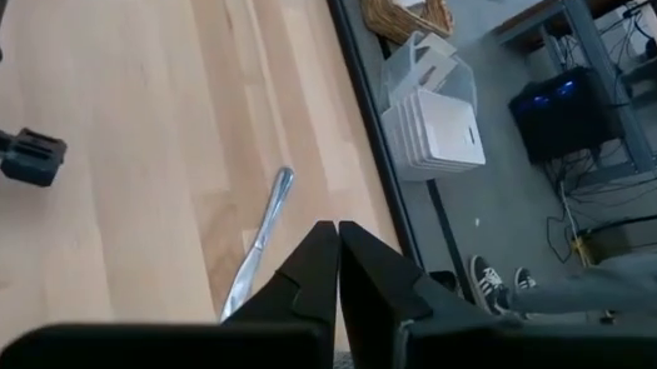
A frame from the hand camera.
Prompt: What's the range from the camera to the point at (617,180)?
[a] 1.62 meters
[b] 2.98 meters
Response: b

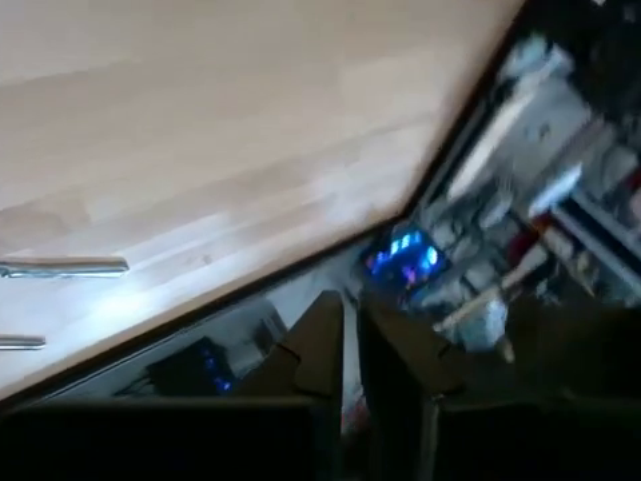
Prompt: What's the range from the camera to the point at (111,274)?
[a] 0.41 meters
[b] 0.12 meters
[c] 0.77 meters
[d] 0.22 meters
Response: a

